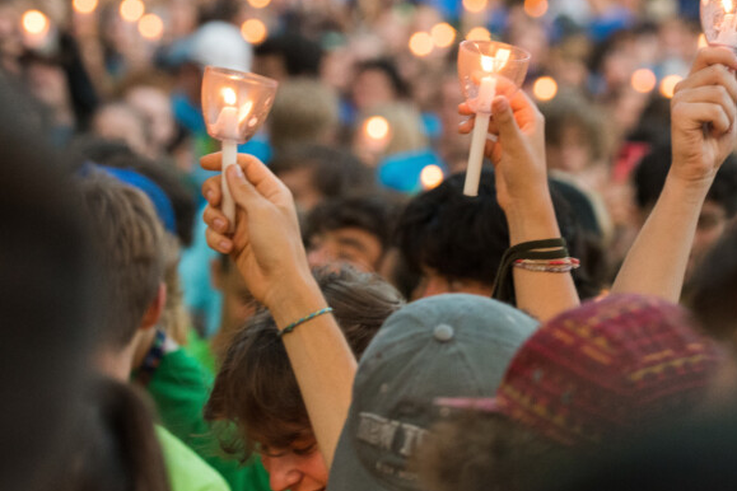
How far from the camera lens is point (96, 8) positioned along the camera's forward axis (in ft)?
38.7

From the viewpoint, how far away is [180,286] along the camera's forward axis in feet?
14.8

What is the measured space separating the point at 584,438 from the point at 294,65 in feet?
24.2

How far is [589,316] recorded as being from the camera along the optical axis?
1748 mm

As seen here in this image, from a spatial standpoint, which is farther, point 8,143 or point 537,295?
point 537,295

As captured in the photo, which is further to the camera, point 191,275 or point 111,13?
point 111,13

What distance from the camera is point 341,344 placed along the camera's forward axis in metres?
2.51

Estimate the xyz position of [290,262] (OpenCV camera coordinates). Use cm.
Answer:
(-12, 3, 254)

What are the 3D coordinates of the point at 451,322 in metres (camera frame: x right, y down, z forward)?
(0.11, 0.10, 2.06)

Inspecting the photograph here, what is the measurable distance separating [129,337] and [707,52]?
4.14ft

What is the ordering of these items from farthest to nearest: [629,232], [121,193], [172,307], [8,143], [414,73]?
[414,73] → [629,232] → [172,307] → [121,193] → [8,143]

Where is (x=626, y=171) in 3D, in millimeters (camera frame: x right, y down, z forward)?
(1153, -332, 7003)

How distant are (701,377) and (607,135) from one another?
5.72m

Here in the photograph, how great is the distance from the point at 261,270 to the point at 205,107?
486 mm

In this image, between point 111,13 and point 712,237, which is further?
point 111,13

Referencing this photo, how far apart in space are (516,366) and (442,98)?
27.4 ft

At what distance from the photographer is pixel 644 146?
6690 mm

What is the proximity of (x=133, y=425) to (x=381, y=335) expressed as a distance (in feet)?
1.39

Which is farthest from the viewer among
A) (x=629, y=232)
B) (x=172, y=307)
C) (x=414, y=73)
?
(x=414, y=73)

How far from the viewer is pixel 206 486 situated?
2781 mm

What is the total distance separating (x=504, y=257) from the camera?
2865 millimetres

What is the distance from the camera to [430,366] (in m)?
2.00

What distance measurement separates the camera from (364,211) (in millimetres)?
4872
